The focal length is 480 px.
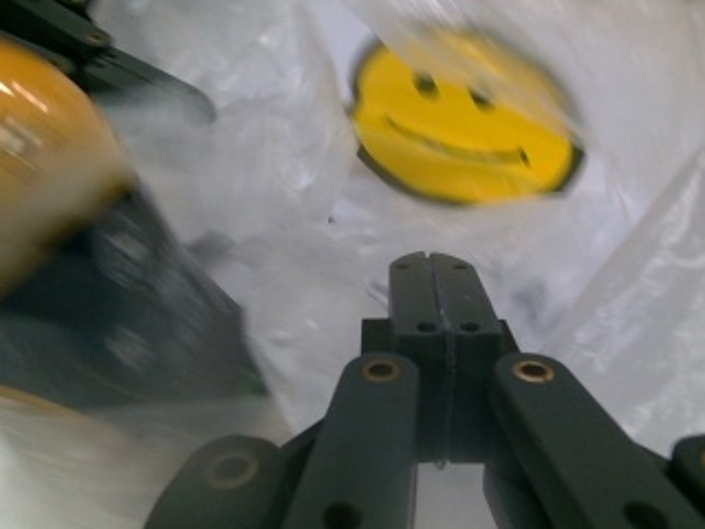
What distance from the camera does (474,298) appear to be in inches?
3.45

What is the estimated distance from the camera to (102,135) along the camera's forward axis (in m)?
0.088

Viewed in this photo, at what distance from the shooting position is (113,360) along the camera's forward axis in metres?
0.101

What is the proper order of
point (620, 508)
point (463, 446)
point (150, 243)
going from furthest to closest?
point (150, 243) > point (463, 446) > point (620, 508)

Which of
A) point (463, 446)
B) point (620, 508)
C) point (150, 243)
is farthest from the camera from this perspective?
point (150, 243)

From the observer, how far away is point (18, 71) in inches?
3.15

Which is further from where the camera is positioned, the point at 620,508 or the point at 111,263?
the point at 111,263

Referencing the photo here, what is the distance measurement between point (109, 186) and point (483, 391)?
75mm

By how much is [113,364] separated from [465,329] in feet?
0.237

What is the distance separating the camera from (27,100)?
7.8cm

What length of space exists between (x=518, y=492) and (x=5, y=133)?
0.090 meters

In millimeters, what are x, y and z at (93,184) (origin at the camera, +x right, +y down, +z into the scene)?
(-45, -14, 86)

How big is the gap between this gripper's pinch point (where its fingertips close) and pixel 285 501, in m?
0.065

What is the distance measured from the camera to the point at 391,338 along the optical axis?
0.272 feet

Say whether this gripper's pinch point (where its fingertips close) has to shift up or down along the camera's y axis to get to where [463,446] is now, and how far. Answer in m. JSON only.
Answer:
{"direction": "down", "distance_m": 0.023}

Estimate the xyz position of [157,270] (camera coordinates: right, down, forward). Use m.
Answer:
(-0.040, 0.001, 0.103)

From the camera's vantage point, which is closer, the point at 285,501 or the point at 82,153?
the point at 285,501

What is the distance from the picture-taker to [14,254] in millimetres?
77

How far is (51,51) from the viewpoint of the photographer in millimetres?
163

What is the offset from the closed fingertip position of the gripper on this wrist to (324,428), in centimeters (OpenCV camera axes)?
(-2.0, 1.3, -5.3)

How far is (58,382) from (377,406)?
2.72 inches

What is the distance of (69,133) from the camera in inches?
3.22

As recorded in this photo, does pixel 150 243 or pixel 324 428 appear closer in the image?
pixel 324 428

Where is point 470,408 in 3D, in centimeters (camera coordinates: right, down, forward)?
(1.9, 2.3, 7.7)

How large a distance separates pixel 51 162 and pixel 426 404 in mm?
71
